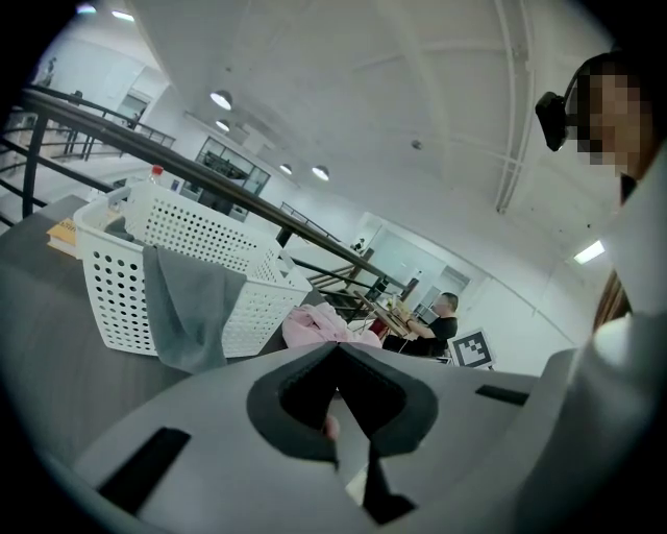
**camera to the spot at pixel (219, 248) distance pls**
35.2 cm

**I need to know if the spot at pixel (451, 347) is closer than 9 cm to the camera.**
no

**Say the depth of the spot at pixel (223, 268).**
16.1 cm

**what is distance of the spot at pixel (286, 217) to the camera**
79.1 cm

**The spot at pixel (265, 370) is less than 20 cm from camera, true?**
yes

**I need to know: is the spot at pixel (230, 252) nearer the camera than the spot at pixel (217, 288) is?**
no

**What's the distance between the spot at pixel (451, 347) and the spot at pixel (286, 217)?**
83.5 cm

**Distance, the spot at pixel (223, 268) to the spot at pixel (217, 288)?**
2.4 cm

